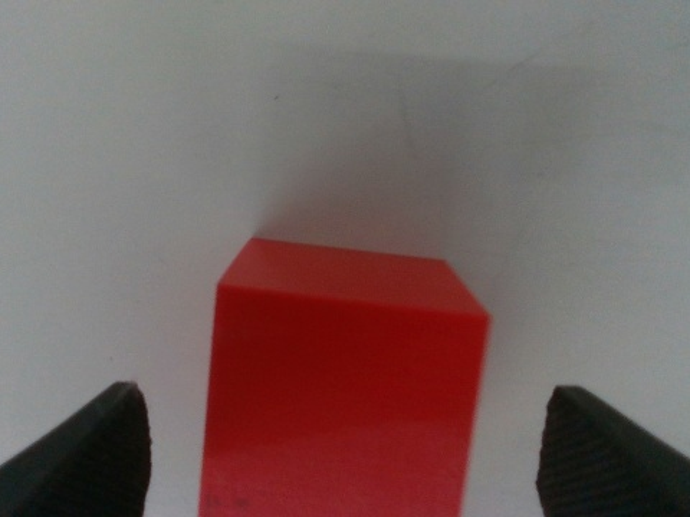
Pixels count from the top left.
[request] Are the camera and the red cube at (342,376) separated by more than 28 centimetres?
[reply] No.
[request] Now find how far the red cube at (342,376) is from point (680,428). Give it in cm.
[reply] ~10.4 centimetres
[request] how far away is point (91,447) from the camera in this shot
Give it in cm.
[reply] The camera is 8.9 centimetres from point (91,447).
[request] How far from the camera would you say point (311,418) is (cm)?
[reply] I'd estimate 12.2 centimetres.
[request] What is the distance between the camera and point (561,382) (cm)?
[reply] Close to 17.2 centimetres.
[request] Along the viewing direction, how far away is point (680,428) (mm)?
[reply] About 173 millimetres.
